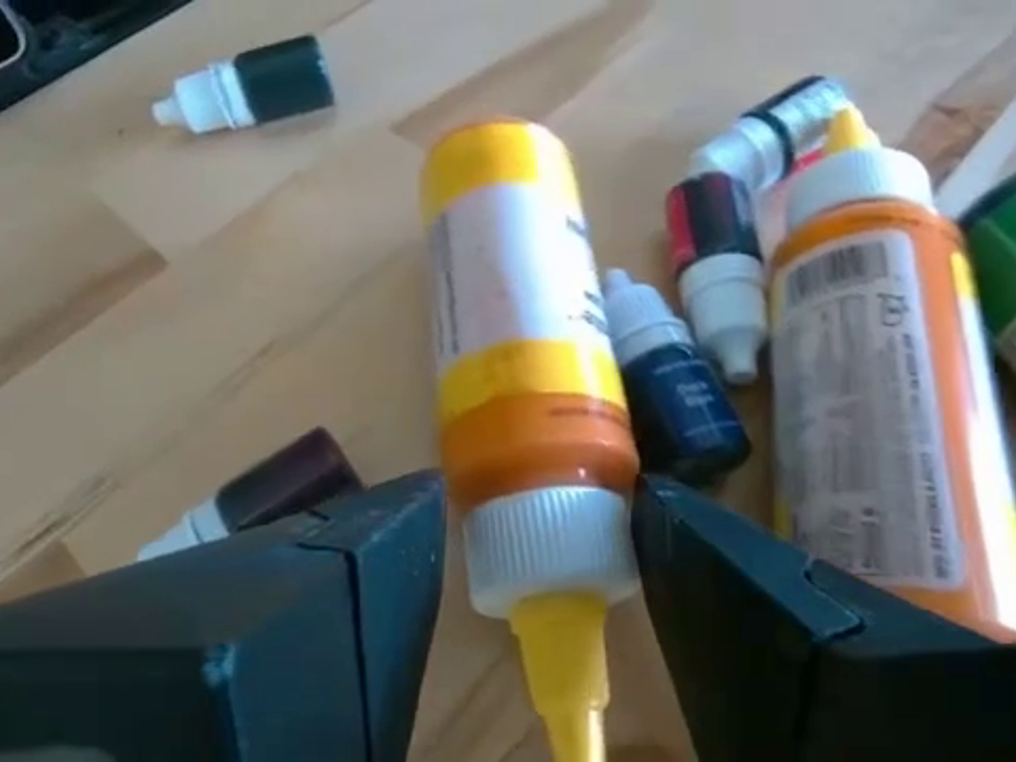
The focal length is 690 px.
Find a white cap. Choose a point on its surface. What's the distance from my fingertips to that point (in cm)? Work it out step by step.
Where the fingertips would meet: pixel (547, 500), depth ≈ 10.9 cm
White cap: pixel (547, 536), depth ≈ 10.0 cm
Ahead = object depth - fingertip depth = 10.0 - 10.9 = -0.9 cm
Right of the fingertips ≈ -0.1 cm
Down from the fingertips ≈ 0.4 cm
Distance = sqrt(ahead^2 + right^2 + down^2) = sqrt((-0.9)^2 + (-0.1)^2 + 0.4^2) = 1.0 cm
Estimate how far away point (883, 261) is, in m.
0.119
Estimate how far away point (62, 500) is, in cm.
14.1
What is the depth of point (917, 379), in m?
0.106
